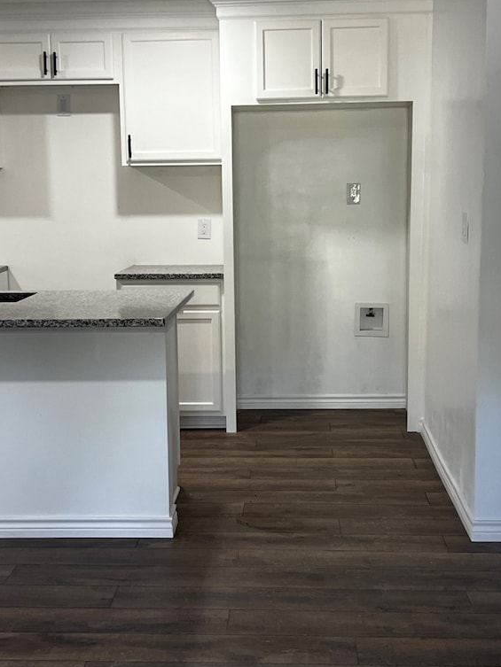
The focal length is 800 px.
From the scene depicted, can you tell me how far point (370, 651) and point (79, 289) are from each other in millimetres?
3253

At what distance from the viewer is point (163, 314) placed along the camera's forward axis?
2829 mm

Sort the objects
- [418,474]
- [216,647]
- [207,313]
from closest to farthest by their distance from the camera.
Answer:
[216,647]
[418,474]
[207,313]

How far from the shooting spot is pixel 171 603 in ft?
8.37

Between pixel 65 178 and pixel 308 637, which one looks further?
pixel 65 178

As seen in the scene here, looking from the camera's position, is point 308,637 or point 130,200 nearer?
point 308,637

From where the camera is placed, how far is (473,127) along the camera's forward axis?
3.02 meters

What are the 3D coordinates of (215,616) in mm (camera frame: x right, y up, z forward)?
(-110, -877, 2461)

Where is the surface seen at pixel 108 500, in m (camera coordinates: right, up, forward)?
(-0.54, -0.64, 3.03)

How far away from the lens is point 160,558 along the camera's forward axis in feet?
9.43

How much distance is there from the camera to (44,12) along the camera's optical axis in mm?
4355

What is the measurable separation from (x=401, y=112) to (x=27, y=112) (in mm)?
2184

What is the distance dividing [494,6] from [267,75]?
1645 millimetres

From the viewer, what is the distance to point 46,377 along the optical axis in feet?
9.71

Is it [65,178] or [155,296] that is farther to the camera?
[65,178]

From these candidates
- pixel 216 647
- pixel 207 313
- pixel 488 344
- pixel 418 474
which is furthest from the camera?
pixel 207 313

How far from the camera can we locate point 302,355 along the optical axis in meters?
4.79

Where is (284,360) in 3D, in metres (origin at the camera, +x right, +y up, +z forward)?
(0.20, -0.16, 4.80)

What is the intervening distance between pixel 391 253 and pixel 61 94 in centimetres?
216

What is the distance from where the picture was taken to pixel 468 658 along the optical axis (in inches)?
87.3

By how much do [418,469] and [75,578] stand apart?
1739mm

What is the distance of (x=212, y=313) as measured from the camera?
14.5ft

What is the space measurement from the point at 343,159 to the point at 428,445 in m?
1.70
